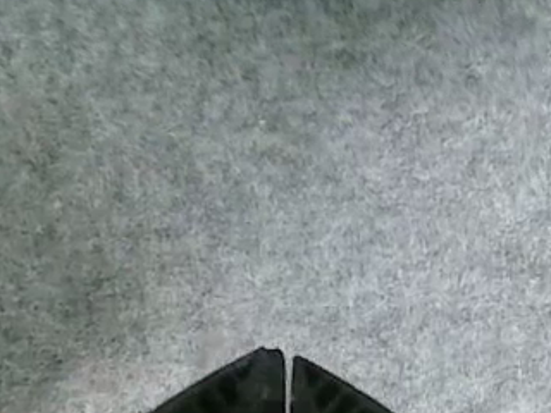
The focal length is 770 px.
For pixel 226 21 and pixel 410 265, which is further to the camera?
pixel 410 265

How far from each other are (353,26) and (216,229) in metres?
0.08

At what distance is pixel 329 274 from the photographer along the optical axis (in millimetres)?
261

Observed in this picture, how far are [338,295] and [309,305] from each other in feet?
0.04

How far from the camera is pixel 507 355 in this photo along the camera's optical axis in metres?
0.28

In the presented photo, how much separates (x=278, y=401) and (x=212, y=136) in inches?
5.35

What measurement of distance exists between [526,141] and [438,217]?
0.04 metres

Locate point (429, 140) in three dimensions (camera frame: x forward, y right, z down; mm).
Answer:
(256, 51, -22)

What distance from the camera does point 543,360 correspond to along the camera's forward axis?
0.28 meters

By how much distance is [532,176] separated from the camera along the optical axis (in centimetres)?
26.4

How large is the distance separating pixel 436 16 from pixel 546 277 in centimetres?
10.2

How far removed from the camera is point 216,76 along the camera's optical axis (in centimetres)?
24.1

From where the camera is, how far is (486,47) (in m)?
0.25

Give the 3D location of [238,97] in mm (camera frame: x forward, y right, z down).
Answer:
(244, -11, -34)

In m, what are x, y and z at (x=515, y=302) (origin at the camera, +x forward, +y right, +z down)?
(0.274, 0.087, 0.035)

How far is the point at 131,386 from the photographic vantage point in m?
0.26

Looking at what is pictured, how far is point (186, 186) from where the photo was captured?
9.74 inches

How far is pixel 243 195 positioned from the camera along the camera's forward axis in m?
0.25

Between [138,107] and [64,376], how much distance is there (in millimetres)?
90
